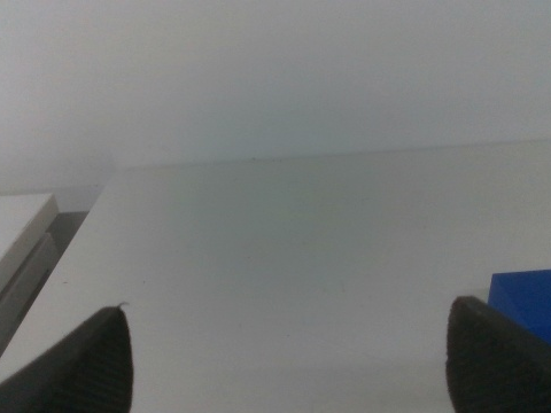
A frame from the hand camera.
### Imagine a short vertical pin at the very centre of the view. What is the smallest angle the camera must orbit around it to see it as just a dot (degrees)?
60

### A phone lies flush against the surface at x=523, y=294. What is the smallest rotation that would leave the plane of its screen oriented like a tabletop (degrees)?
1

